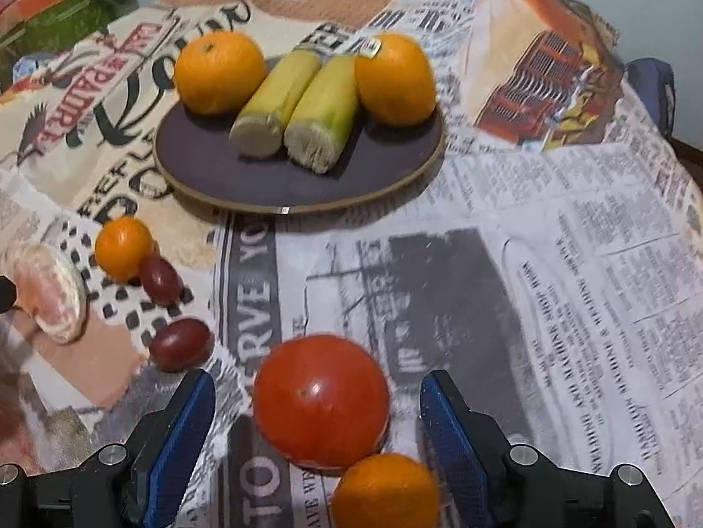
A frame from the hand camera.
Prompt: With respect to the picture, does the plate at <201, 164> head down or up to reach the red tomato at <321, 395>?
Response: down

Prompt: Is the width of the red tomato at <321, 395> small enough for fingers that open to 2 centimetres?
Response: no

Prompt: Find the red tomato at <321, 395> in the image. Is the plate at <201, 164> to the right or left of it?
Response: left

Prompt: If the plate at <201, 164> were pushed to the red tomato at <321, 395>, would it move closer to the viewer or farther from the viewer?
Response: closer

